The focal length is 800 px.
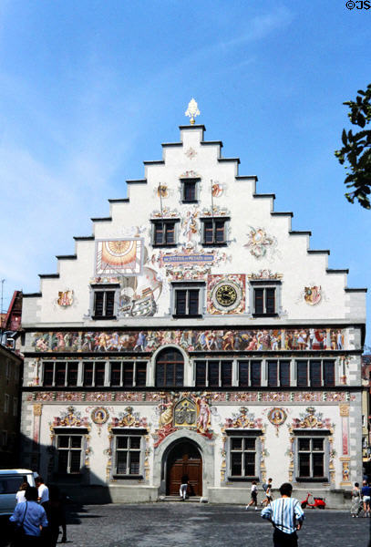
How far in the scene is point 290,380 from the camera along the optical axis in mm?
37531

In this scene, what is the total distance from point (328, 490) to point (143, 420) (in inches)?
360

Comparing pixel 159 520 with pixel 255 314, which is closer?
pixel 159 520

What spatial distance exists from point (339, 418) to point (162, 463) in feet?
28.0

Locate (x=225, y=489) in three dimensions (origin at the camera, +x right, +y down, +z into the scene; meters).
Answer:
(1.85, 9.94, 37.06)

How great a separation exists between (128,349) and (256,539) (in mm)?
18296

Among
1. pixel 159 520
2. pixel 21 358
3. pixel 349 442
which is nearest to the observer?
pixel 159 520

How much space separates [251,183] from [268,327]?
294 inches

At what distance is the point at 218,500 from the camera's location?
3697cm

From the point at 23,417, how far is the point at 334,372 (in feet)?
50.3

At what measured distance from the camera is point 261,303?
127ft

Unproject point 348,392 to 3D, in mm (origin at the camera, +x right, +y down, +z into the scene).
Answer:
(7513, 5477, 37000)

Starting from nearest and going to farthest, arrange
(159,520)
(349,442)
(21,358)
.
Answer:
(159,520)
(349,442)
(21,358)

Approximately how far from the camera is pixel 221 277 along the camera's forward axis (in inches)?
1549

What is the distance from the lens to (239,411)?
1480 inches

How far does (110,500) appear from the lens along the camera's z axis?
37812 mm

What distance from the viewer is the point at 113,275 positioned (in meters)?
40.3

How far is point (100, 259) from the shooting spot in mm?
40719

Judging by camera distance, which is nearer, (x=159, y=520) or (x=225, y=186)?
(x=159, y=520)

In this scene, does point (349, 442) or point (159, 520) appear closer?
point (159, 520)

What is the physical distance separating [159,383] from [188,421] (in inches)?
91.4

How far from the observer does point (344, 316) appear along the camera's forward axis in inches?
1494

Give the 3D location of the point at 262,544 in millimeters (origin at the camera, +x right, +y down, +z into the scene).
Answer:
(1970, 6976, 20672)
